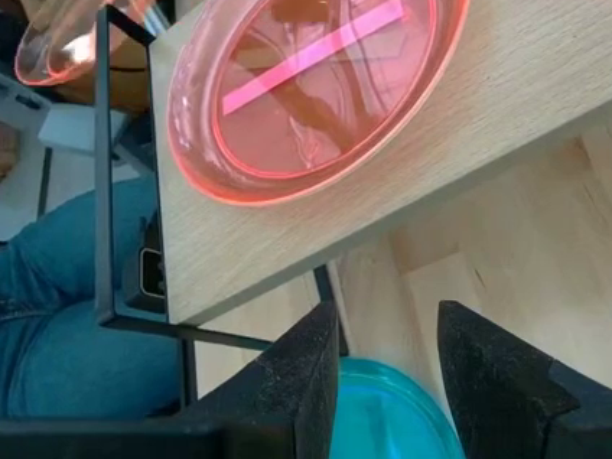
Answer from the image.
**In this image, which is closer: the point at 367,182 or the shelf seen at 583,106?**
The shelf seen at 583,106 is the nearer one.

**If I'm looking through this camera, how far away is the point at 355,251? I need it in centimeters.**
About 34.7cm.

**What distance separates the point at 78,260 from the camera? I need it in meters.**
Roughly 0.720m.

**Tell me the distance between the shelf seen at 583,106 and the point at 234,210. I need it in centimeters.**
About 14.8cm.

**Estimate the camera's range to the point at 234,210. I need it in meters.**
It's 0.220m away.

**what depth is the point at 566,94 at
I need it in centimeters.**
Somewhere near 14.9cm.

